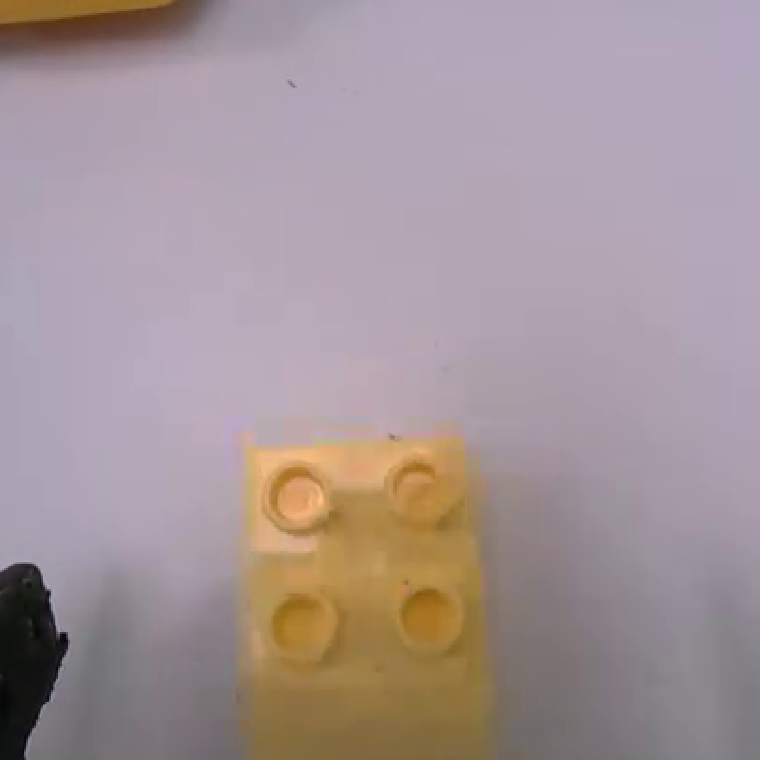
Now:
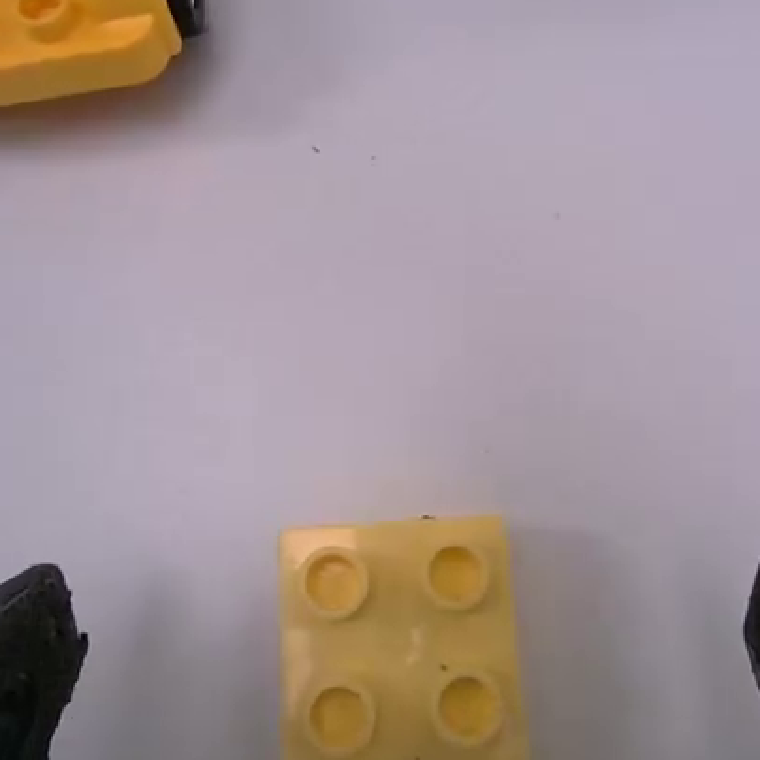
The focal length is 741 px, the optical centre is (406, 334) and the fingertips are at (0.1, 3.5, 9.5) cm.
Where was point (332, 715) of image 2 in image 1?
[293, 625]
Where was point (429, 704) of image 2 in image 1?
[391, 615]
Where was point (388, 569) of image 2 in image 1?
[351, 482]
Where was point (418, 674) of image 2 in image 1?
[381, 586]
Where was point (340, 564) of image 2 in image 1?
[305, 478]
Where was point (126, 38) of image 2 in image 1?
out of view
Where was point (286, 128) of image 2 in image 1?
[282, 54]
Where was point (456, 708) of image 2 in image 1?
[417, 619]
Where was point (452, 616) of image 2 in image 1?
[414, 530]
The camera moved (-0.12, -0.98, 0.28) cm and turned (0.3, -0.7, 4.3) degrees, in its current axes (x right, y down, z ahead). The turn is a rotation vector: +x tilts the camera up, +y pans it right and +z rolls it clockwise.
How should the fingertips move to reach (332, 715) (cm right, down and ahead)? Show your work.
Match in image 1: (293, 625)
Lens distortion: small
With the camera's turn undone = (293, 625) rotated by (-0.3, 0.7, -4.3) degrees = (324, 636)
Shift in y = 636 − 715 = -79 px
Pixels from centre = 636 − 334 = 302 px
Depth = (focal length × move down − pixels from centre × move ahead) / shift = (741 × (-0.98) − 302 × 0.28) / (-79) = (-726.18 − 84.56) / (-79) = -810.74 / (-79) = 10.3 cm
Right of the camera = (x − centre x) × depth / focal length = (332 − 406) × 10.3 / 741 = -1.0 cm
Down from the camera = (y − centre y) × depth / focal length = (715 − 334) × 10.3 / 741 = 5.3 cm
From the fingertips = (right, down, depth) − fingertips = (-1.0, 5.3, 10.3) − (0.1, 3.5, 9.5) = (-1.1, 1.8, 0.8) cm
Between the fingers? no
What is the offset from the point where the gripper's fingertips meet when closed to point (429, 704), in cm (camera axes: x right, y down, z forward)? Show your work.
Match in image 1: (391, 615)
Lens distortion: small
With the camera's turn undone = (391, 615) rotated by (-0.3, 0.7, -4.3) degrees = (421, 619)
Shift in y = 619 − 704 = -85 px
Pixels from centre = 619 − 334 = 285 px
Depth = (focal length × move down − pixels from centre × move ahead) / shift = (741 × (-0.98) − 285 × 0.28) / (-85) = (-726.18 − 79.8) / (-85) = -805.98 / (-85) = 9.5 cm
Right of the camera = (x − centre x) × depth / focal length = (429 − 406) × 9.5 / 741 = 0.3 cm
Down from the camera = (y − centre y) × depth / focal length = (704 − 334) × 9.5 / 741 = 4.7 cm
From the fingertips = (right, down, depth) − fingertips = (0.3, 4.7, 9.5) − (0.1, 3.5, 9.5) = (0.2, 1.2, 0.0) cm
Between the fingers? maybe
